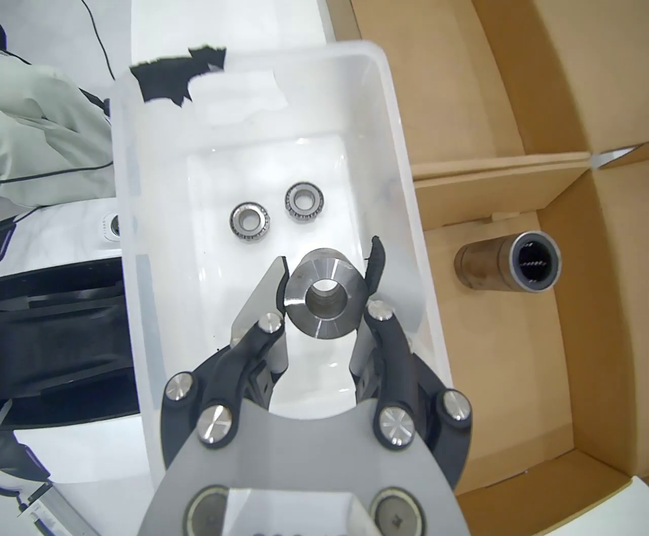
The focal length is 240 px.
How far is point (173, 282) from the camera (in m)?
0.240
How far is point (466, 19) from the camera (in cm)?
27.9
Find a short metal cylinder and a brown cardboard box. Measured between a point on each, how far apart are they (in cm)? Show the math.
Short metal cylinder: at (526, 261), depth ~ 20.2 cm
Brown cardboard box: at (508, 94), depth ~ 27.0 cm
Offset across the image ~ 20.5 cm
Depth offset = 27.0 - 20.2 = 6.8 cm
Distance = sqrt(offset across the image**2 + depth offset**2) = sqrt(20.5**2 + 6.8**2) = 21.6 cm
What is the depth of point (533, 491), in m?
0.211
